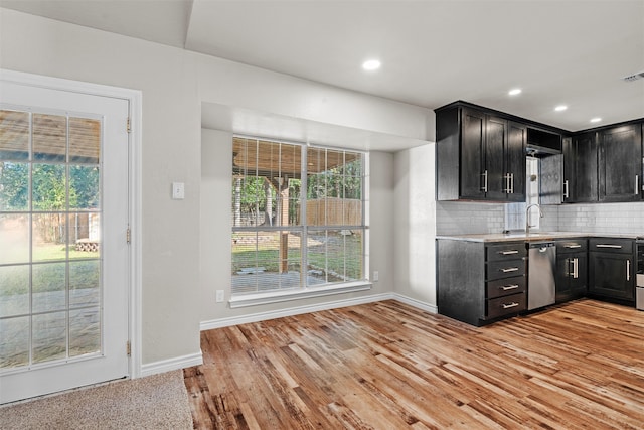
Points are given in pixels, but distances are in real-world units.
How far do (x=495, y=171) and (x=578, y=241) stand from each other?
1.74 meters

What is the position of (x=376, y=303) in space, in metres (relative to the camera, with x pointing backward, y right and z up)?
(-4.27, 0.73, -1.18)

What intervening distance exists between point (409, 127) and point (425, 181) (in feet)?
2.42

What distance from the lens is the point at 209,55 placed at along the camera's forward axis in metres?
2.58

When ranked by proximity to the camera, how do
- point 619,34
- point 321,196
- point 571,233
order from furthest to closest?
point 571,233
point 321,196
point 619,34

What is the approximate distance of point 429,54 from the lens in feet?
8.37

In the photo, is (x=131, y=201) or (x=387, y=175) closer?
(x=131, y=201)

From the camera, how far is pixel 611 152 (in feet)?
15.1

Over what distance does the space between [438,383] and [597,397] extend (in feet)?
3.23

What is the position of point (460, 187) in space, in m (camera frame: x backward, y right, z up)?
(-3.59, 1.55, 0.30)

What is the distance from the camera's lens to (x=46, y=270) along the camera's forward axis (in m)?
2.11

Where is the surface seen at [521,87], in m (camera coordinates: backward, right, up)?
(-3.17, 1.97, 1.26)

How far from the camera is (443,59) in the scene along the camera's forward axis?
2637mm

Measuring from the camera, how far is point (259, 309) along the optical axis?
140 inches

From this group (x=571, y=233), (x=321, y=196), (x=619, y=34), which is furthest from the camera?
(x=571, y=233)

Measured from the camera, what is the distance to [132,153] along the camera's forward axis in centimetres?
231

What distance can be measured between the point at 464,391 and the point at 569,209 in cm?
469

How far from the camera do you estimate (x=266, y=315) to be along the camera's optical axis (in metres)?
3.59

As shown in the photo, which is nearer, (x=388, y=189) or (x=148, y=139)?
(x=148, y=139)

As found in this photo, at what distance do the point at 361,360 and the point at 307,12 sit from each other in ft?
8.39

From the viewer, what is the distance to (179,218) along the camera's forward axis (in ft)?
8.12

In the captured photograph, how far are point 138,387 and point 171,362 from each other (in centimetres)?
27

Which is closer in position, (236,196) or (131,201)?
(131,201)
